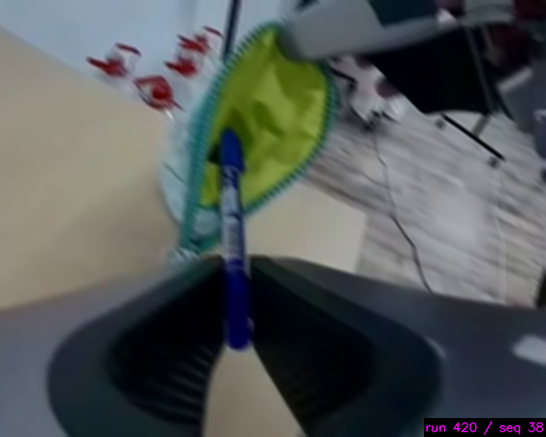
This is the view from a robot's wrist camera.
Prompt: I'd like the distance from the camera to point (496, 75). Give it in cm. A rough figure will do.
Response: 13 centimeters

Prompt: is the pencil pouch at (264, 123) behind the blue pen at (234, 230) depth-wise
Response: Yes

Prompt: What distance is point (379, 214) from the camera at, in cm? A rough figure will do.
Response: 153 centimeters

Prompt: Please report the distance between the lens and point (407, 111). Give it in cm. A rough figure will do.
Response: 234 centimeters

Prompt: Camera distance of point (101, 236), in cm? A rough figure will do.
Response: 24 centimeters

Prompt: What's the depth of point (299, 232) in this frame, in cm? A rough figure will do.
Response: 29 centimeters

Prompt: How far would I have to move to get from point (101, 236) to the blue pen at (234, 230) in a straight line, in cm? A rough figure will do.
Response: 17 centimeters

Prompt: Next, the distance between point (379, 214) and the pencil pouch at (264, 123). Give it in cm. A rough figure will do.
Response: 147 centimeters

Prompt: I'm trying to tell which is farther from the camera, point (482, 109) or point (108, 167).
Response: Point (108, 167)

